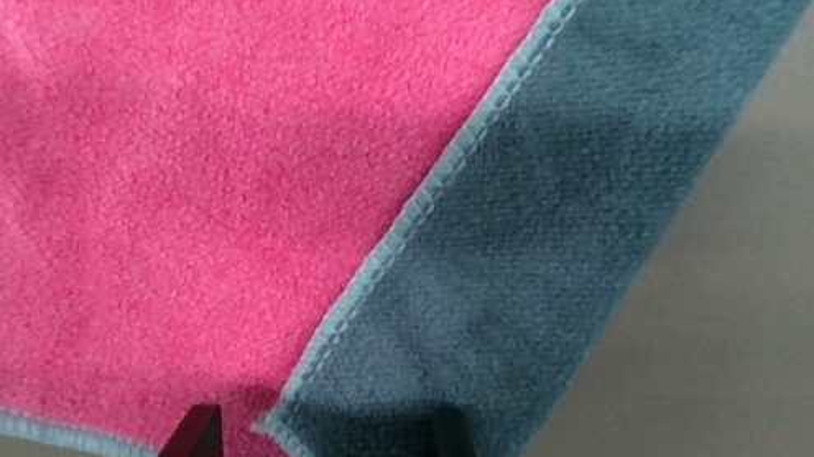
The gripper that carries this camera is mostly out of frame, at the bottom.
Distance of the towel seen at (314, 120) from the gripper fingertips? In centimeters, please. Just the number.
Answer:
8.2
